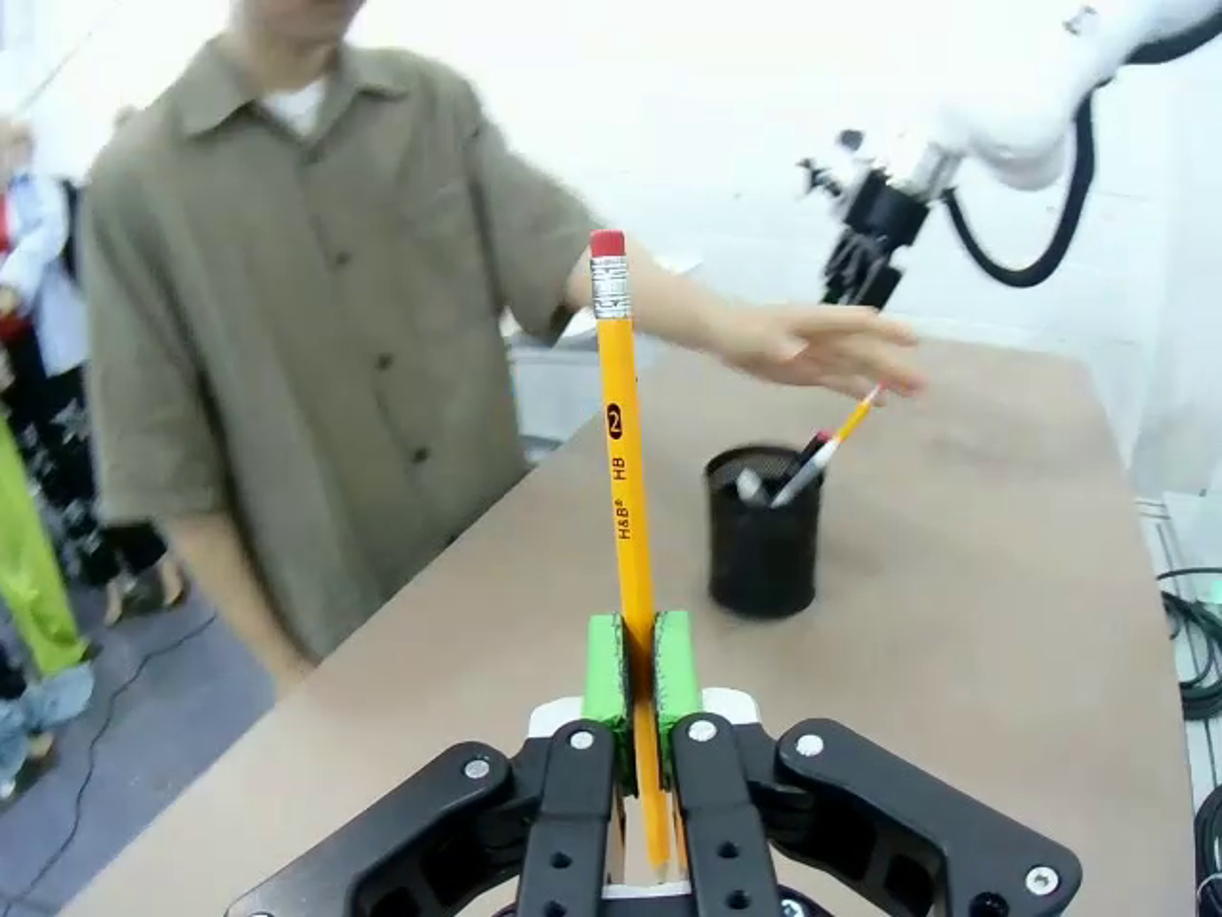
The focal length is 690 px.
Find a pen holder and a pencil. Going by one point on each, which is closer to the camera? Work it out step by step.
Pen holder: pixel (760, 545), depth ≈ 43.7 cm
Pencil: pixel (608, 262), depth ≈ 12.5 cm
Comparison: 12.5 < 43.7
Closer: pencil
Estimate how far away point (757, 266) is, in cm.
184.5
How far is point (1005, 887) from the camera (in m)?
0.062
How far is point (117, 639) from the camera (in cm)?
178.8
